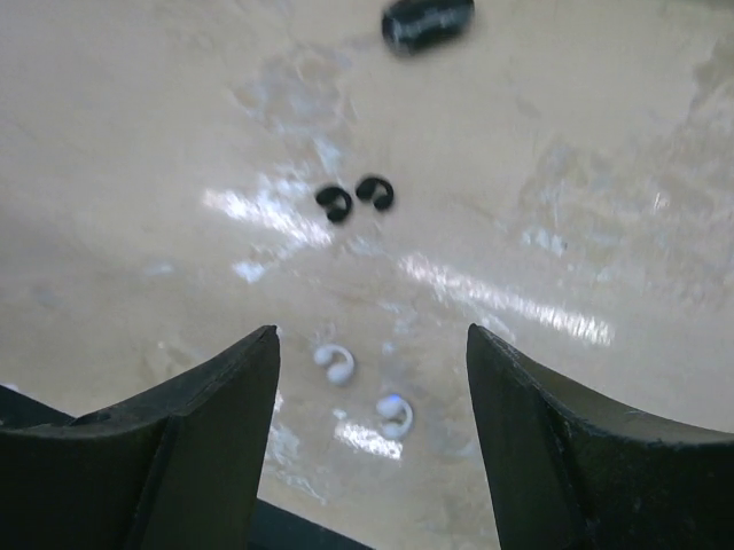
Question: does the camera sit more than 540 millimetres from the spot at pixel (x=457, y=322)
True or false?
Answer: false

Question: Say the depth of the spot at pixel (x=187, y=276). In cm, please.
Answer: The depth is 32.3 centimetres.

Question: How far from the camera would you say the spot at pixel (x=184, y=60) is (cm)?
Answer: 34.7 centimetres from the camera.

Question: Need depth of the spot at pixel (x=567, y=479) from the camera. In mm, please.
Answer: The camera is 71 millimetres from the spot at pixel (x=567, y=479).

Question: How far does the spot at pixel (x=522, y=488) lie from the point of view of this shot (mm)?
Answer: 93 millimetres from the camera.

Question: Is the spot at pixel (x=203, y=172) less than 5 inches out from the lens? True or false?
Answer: false

